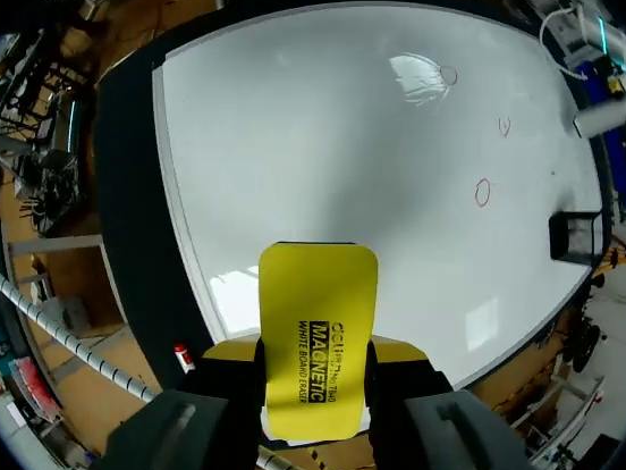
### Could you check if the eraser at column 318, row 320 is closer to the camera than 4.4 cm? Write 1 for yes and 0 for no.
0

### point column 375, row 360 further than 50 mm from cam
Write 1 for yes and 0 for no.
1

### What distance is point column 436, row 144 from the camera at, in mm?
234 mm.

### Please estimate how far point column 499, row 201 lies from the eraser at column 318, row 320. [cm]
29.4 cm.

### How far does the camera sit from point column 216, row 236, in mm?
232 mm.

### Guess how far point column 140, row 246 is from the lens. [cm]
23.2 cm.

